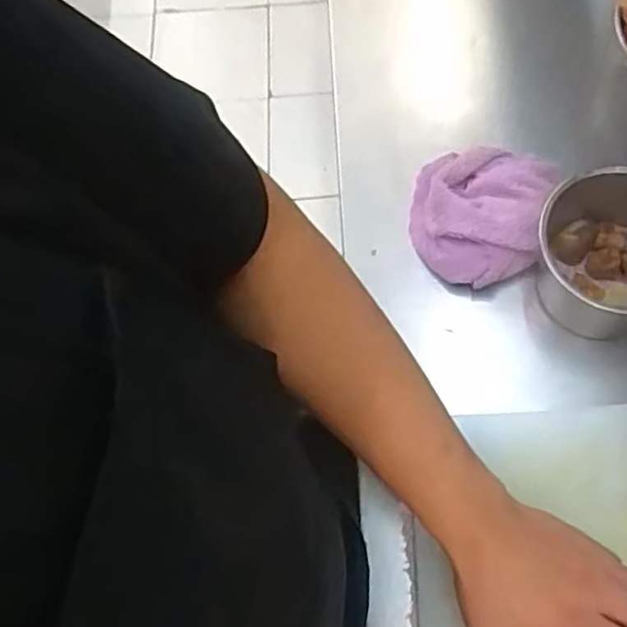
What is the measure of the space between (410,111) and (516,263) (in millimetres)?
786

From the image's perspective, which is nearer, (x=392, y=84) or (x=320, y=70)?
(x=392, y=84)

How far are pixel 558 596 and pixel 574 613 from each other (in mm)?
15

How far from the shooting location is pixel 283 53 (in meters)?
1.869

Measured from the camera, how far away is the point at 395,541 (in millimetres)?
493

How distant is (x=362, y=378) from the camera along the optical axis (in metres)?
0.385

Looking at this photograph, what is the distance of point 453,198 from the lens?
54.1 centimetres

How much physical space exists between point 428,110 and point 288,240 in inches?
36.62

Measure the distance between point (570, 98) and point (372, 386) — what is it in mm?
737

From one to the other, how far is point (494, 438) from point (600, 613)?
0.479 ft

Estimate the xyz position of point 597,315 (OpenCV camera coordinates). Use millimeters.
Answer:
(244, 2, 525)

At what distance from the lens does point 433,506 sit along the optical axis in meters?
0.394

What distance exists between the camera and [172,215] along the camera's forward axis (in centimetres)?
29.5

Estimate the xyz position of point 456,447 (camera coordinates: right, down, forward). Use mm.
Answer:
(90, 84, 399)

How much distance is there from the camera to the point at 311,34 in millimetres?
1794

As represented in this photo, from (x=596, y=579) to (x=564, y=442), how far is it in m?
0.116

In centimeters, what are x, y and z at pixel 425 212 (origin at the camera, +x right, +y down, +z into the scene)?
(9.8, -8.7, 55.7)

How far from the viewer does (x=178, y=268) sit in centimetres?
29.8

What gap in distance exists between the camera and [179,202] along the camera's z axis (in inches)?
11.86
